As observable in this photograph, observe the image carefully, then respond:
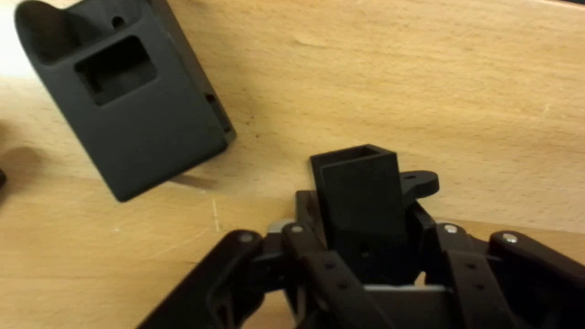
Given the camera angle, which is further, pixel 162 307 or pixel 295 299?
pixel 295 299

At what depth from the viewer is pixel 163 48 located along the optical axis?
0.110 m

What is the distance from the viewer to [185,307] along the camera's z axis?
0.086 m

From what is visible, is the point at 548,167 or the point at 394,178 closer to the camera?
the point at 394,178

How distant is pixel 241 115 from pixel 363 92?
60 mm

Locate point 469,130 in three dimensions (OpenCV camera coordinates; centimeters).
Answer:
(9.0, -1.8, 17.2)

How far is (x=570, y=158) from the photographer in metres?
0.180

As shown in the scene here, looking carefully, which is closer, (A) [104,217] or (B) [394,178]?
(B) [394,178]

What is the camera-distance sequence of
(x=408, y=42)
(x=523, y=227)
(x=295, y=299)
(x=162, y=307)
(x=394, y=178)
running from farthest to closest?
(x=523, y=227), (x=408, y=42), (x=394, y=178), (x=295, y=299), (x=162, y=307)

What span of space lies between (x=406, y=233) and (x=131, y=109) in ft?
0.381

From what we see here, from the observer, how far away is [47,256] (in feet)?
0.538

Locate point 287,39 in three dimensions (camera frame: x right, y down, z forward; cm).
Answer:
(-0.3, -5.9, 15.6)

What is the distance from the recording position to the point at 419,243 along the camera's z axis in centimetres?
14.1

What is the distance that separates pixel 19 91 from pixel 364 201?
160 mm

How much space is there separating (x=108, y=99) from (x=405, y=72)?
13.0 cm

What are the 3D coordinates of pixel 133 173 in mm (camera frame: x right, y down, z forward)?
(-56, 3, 116)

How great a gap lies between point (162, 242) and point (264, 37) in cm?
11.2

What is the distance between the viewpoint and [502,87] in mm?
169

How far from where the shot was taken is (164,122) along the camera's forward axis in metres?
0.114

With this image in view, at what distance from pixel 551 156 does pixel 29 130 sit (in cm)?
25.9

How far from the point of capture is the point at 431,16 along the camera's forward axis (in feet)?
0.525

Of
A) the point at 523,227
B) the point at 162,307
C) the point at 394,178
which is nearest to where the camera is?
the point at 162,307

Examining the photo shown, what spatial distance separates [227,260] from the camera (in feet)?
0.347
